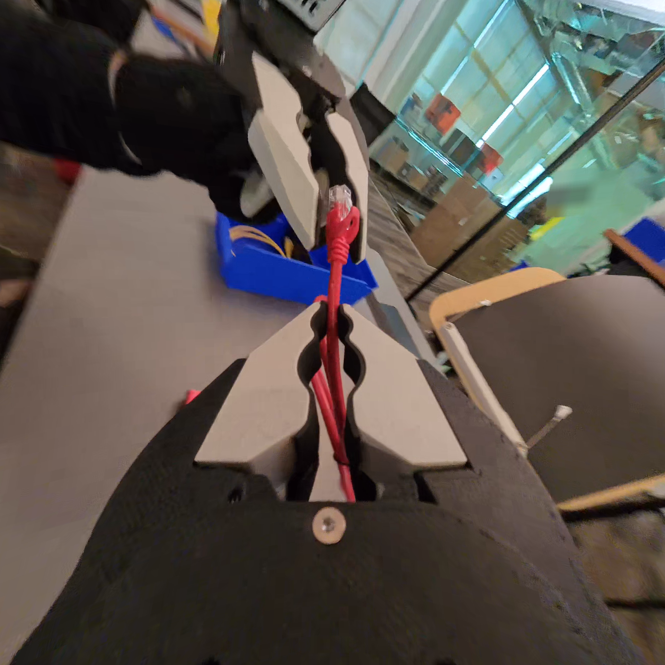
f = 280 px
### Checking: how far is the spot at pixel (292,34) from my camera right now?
16.9 cm

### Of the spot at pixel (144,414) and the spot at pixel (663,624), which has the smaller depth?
the spot at pixel (144,414)

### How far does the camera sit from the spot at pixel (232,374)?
8.7 cm

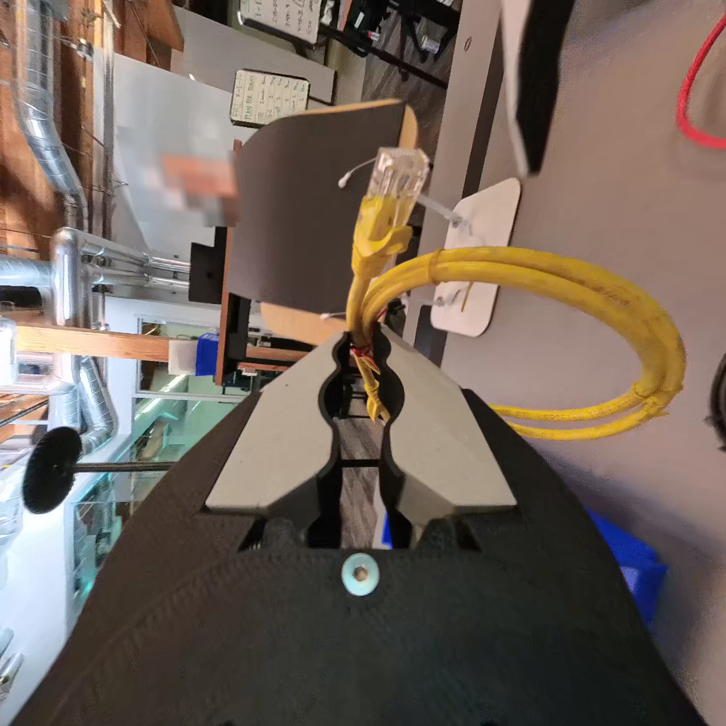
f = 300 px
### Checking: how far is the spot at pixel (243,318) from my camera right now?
166.5 cm

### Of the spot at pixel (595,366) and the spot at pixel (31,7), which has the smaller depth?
the spot at pixel (595,366)

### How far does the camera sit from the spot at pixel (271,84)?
134.5 cm

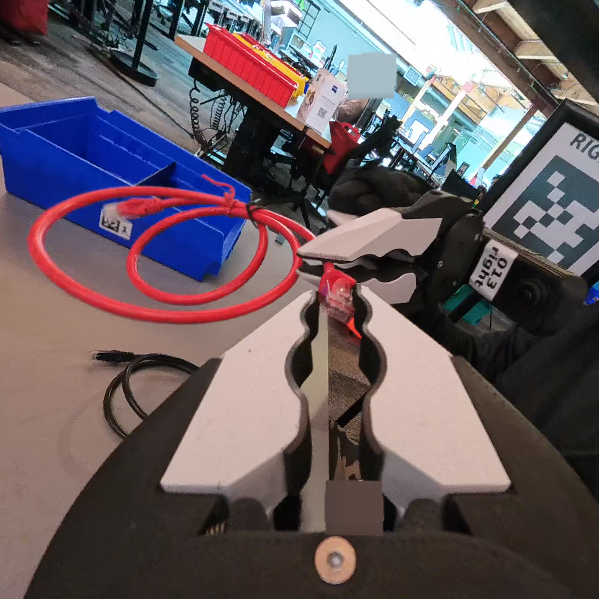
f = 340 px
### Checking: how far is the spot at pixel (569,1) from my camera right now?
322.2 cm

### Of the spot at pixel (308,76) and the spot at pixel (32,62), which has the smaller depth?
the spot at pixel (32,62)

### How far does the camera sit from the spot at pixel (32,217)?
50.2 cm

